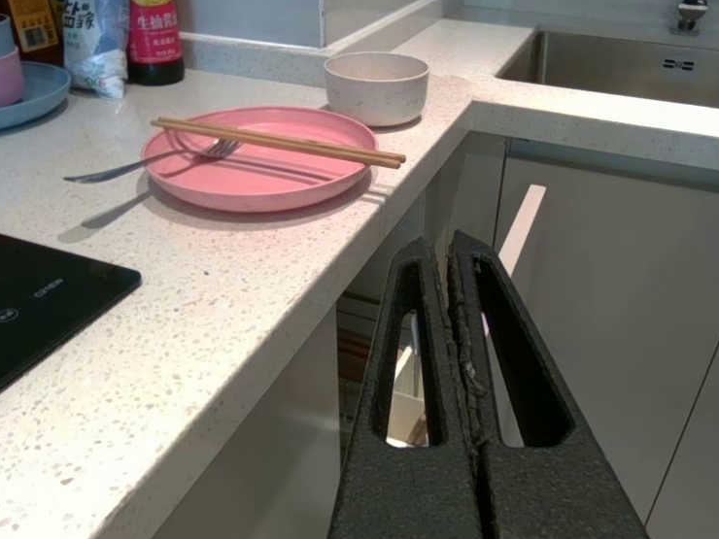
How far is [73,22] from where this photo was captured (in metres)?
0.775

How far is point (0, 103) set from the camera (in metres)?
0.702

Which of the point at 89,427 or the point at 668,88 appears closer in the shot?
the point at 89,427

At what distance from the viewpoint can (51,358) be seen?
38.5cm

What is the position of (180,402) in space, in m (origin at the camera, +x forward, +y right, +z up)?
(0.356, -0.100, -0.075)

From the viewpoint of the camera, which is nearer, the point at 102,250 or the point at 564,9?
the point at 102,250

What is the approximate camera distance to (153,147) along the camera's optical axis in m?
0.597

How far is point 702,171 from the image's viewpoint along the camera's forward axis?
0.715 meters

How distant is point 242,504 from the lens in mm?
477

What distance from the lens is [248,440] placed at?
462 mm

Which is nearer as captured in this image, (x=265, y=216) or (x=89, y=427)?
(x=89, y=427)

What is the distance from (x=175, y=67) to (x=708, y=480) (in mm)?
996

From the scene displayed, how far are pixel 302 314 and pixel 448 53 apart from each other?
66.2 cm

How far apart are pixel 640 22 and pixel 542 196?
72.6 cm

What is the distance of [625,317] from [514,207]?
0.221 metres

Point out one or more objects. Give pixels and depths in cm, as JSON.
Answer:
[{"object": "pink plate", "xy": [258, 169], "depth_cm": 60.0}, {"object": "table", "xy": [181, 309], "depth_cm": 42.7}]

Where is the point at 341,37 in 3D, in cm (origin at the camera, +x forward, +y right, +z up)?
(85.3, -2.5, 31.3)

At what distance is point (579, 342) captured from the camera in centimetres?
90.8
